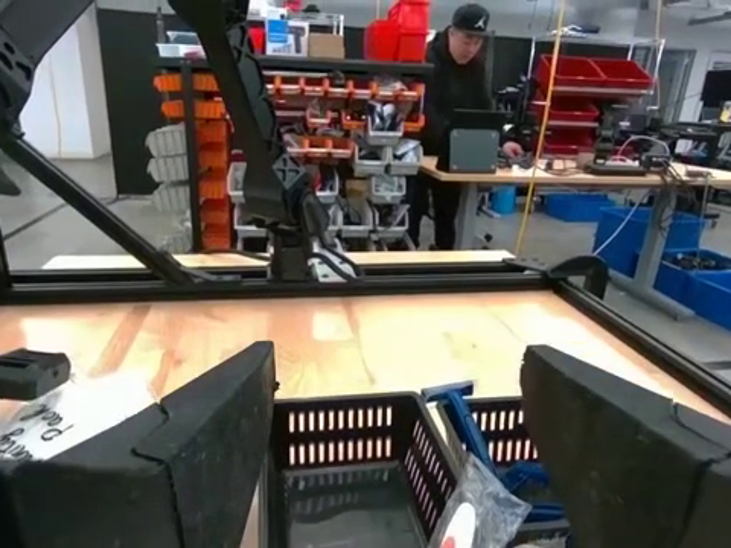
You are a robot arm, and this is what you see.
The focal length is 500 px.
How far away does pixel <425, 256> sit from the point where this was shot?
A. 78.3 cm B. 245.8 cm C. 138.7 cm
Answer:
A.
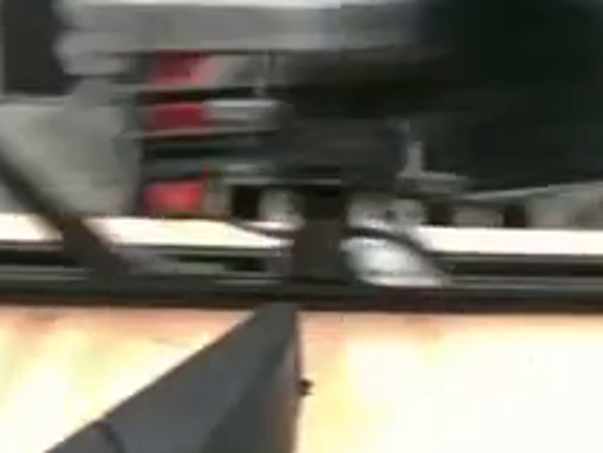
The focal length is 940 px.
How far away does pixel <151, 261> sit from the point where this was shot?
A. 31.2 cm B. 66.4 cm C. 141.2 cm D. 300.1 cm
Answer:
B.
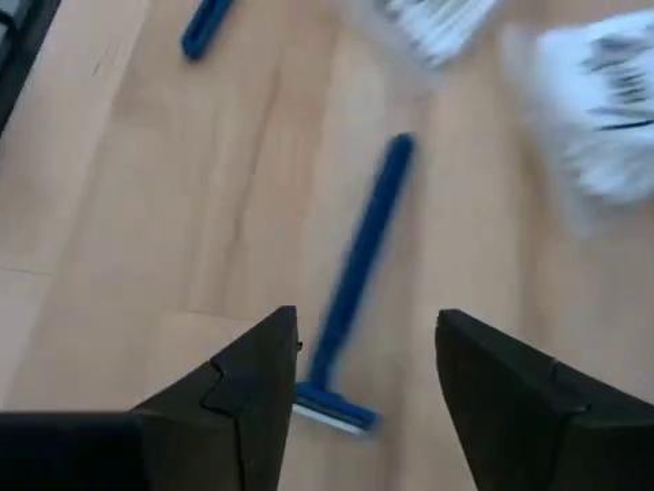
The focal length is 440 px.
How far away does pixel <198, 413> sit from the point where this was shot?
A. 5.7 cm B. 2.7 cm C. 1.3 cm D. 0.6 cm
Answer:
A.
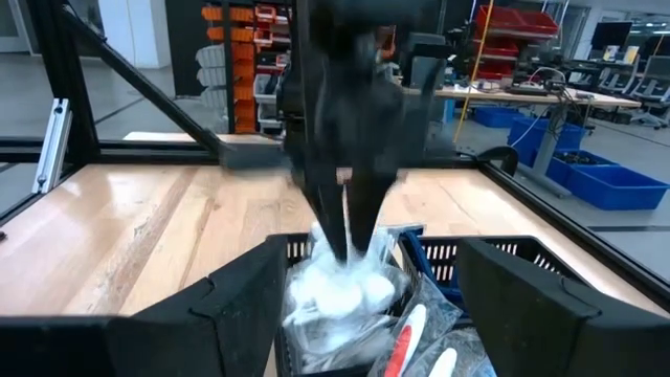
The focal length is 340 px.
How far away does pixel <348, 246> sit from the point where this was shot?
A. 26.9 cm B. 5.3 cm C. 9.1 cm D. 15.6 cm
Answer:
A.
